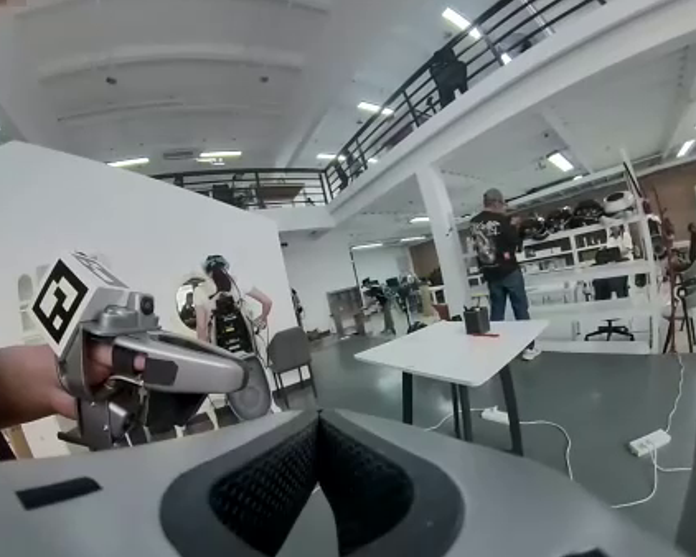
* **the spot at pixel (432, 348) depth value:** 1.1m
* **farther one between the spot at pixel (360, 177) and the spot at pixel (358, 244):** the spot at pixel (358, 244)
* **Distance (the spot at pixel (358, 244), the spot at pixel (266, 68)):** 4.5m
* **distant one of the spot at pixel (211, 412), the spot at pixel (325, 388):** the spot at pixel (325, 388)
